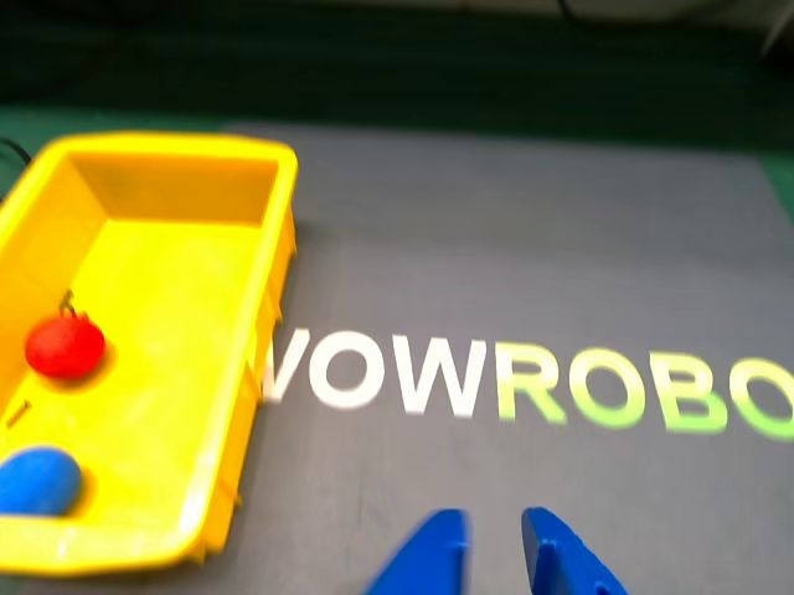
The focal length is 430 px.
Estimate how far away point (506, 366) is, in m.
0.239
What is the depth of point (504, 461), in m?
0.213
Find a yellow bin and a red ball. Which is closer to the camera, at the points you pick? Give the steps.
Yellow bin: at (166, 229), depth ≈ 27.5 cm
Red ball: at (65, 347), depth ≈ 20.2 cm
Depths: 20.2 < 27.5
Closer: red ball
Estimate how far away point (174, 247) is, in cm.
26.8
